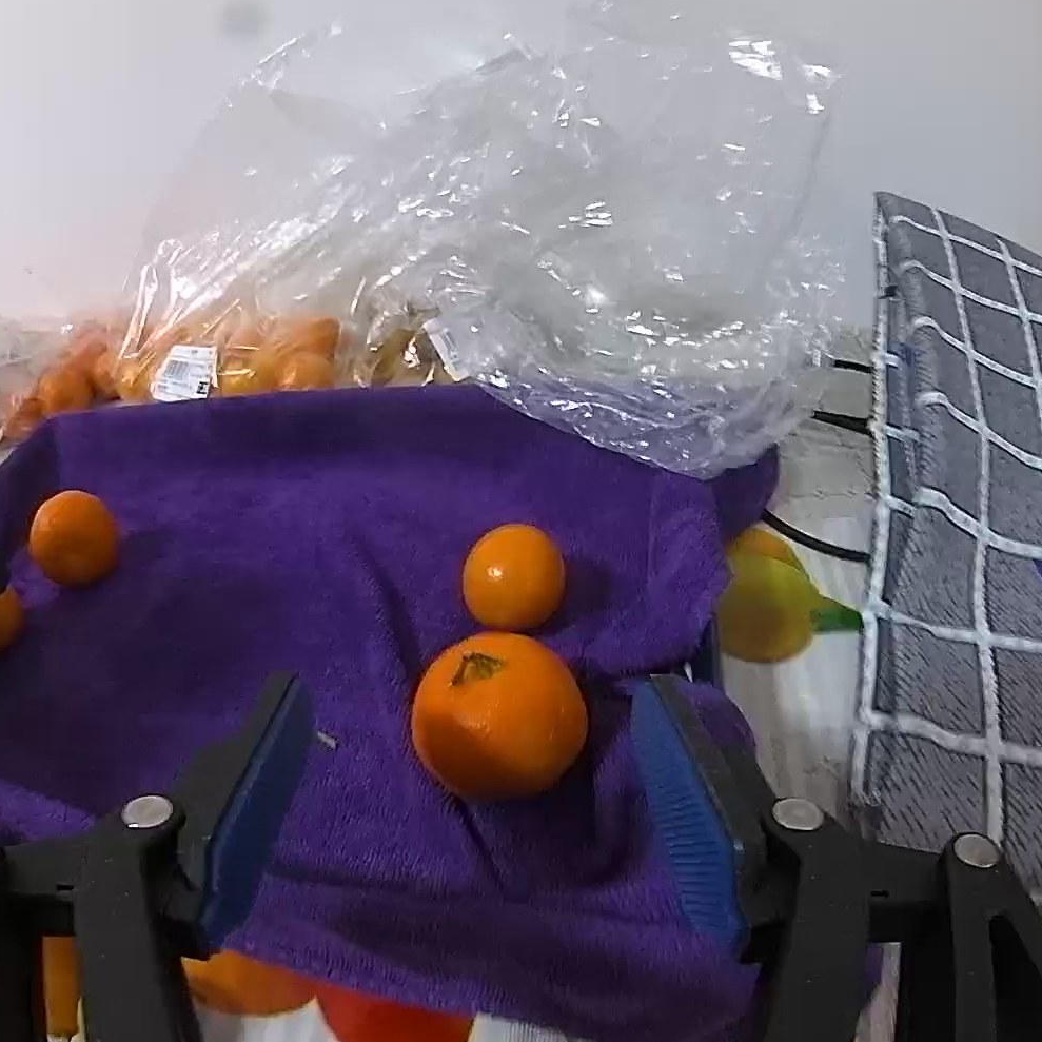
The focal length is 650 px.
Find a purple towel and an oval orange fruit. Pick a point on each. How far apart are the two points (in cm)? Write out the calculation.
Purple towel: pixel (298, 531), depth ≈ 25.5 cm
Oval orange fruit: pixel (497, 707), depth ≈ 14.4 cm
Offset in the image plane ≈ 8.4 cm
Depth offset = 25.5 - 14.4 = 11.1 cm
Straight-line distance = √(offset in the image plane² + depth offset²) = √(8.4² + 11.1²) = 13.9 cm
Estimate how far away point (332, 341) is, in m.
0.35
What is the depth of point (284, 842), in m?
0.15
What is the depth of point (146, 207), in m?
0.41
